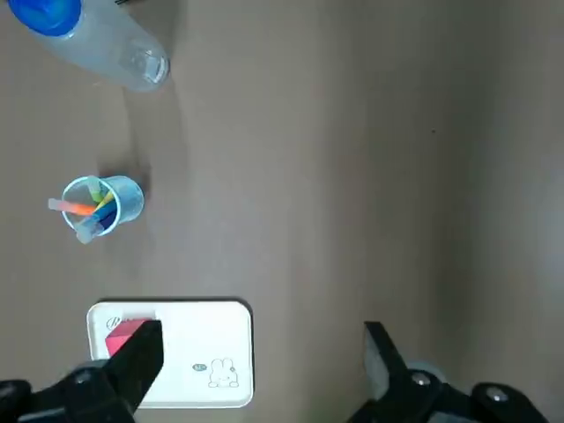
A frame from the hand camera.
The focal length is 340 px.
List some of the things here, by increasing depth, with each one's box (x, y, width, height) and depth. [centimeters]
- clear plastic bottle: [9, 0, 160, 92], 36.0 cm
- light blue cup: [62, 175, 83, 61], 55.0 cm
- white rectangular tray: [86, 301, 168, 107], 64.9 cm

